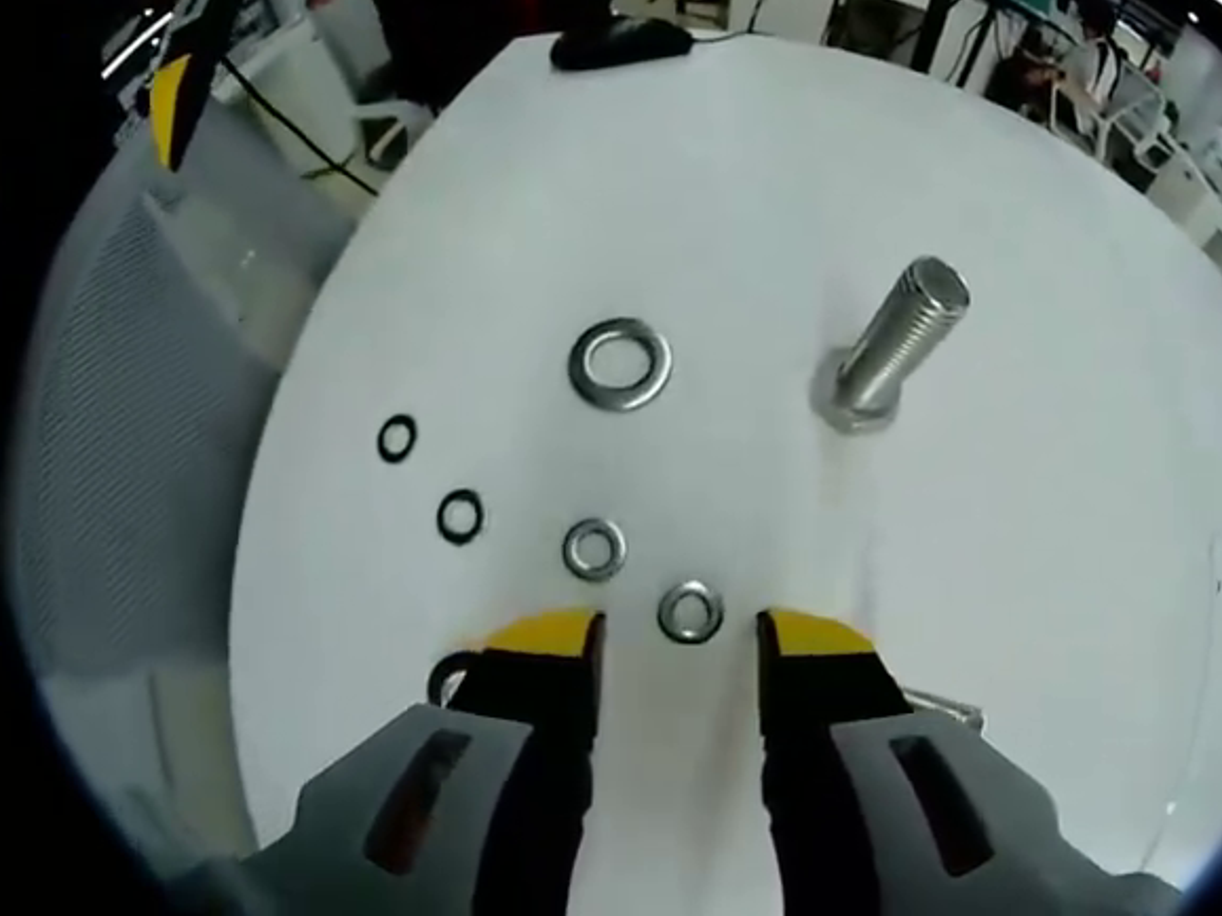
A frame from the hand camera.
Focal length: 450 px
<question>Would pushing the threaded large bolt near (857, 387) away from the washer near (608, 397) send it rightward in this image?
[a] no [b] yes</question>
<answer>b</answer>
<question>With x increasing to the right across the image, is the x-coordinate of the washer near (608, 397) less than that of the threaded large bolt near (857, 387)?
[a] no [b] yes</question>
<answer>b</answer>
